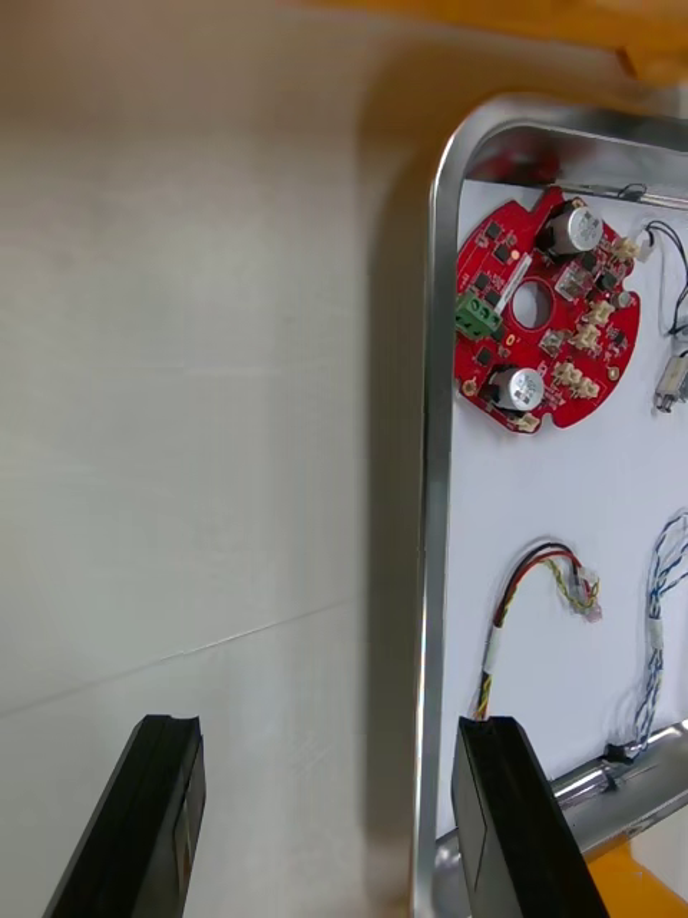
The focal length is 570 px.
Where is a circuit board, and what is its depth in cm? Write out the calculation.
Pixel: (591, 330)
Endpoints: (547, 190), (547, 413)
Size in pixels = 413 − 190 = 223 px
Actual size ≈ 8.6 cm
Distance from the camera = focal length × actual size ÷ size in pixels = 570 × 8.6 ÷ 223 = 22.0 cm
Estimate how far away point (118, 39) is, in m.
0.146
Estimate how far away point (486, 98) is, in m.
0.173
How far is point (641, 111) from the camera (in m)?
0.235
